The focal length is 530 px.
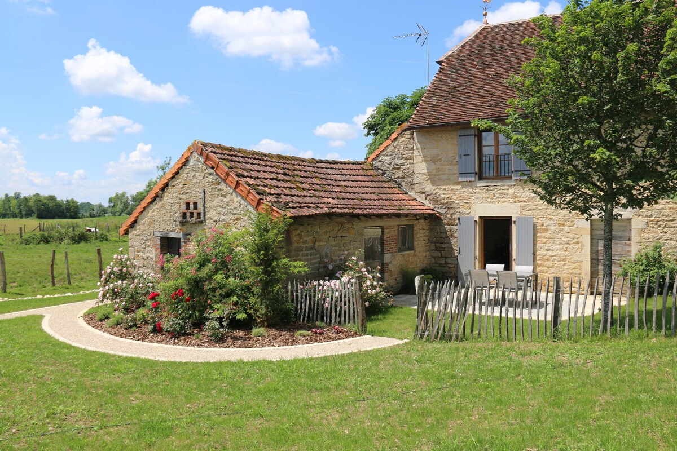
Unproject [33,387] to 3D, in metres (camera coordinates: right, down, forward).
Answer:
(-4.02, 2.13, 6.92)

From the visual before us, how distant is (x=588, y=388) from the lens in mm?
5891

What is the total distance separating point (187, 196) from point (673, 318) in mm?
10428

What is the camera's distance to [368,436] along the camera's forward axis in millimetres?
5098

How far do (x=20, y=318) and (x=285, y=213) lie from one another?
7.36 meters

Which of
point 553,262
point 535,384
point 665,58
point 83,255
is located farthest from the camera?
point 83,255

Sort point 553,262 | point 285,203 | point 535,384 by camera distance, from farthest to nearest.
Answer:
point 553,262 > point 285,203 > point 535,384

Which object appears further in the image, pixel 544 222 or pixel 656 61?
pixel 544 222

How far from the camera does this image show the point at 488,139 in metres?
15.3

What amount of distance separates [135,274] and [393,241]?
6.86m

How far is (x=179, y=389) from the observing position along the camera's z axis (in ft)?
22.2

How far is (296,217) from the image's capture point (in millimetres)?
11422

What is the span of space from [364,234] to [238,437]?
9065 millimetres

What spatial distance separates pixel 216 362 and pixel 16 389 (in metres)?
2.62

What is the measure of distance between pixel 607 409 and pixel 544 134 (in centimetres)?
617

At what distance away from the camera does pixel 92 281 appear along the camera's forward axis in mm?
21281

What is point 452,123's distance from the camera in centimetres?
1512

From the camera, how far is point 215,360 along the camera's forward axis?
834 centimetres

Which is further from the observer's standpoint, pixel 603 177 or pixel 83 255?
pixel 83 255

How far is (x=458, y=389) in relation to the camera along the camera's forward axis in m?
6.24

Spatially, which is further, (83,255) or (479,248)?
(83,255)

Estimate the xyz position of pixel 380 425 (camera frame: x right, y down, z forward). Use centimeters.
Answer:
(43, 204, 533)

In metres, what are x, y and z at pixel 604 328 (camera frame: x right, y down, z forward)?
(4.34, 1.69, 8.56)
